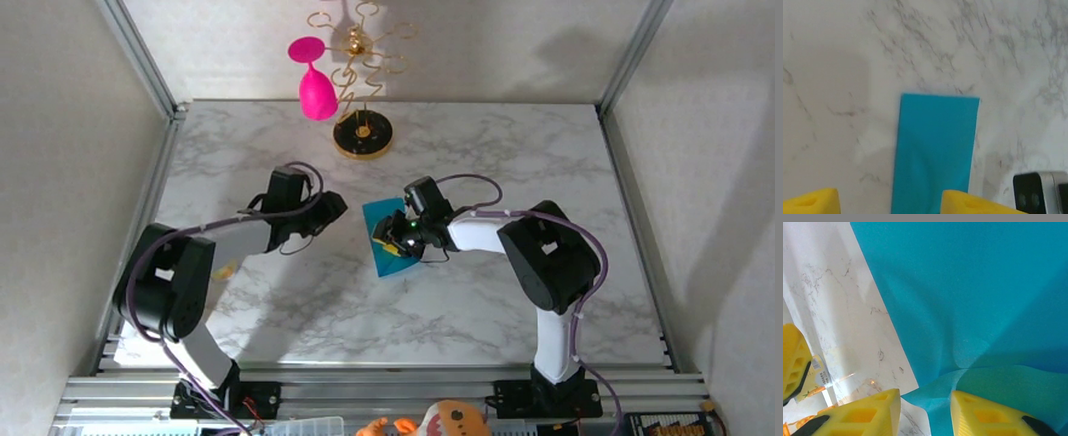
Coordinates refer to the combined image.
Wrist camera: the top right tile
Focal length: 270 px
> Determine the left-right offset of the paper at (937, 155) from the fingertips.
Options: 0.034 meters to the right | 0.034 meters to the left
0.034 meters to the right
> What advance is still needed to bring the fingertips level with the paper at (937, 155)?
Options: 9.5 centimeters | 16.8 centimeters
9.5 centimeters
